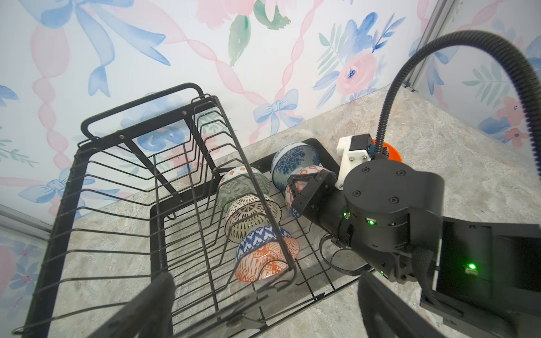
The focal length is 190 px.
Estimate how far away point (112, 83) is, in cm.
36.0
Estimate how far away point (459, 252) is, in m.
0.165
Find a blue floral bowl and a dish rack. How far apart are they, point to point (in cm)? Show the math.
Blue floral bowl: pixel (297, 155), depth ≈ 40.9 cm
Dish rack: pixel (93, 271), depth ≈ 41.6 cm
Offset across the image ≈ 50.9 cm
Depth offset = 41.6 − 40.9 = 0.7 cm
Total distance = √(offset across the image² + depth offset²) = √(50.9² + 0.7²) = 50.9 cm
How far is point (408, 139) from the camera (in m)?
0.512
